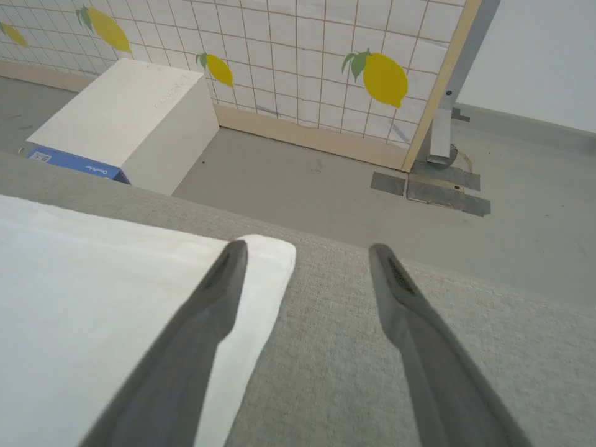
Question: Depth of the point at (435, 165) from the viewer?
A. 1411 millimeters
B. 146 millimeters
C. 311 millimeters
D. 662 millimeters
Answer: D.

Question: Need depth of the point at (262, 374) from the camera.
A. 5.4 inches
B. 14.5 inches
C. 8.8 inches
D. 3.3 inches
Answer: A.

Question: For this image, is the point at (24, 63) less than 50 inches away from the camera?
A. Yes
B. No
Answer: A.

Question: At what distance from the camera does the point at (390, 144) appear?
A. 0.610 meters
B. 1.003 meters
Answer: A.

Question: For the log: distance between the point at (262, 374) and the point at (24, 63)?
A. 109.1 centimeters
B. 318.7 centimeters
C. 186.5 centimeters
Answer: A.

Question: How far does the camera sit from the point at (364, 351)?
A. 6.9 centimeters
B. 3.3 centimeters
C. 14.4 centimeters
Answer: C.

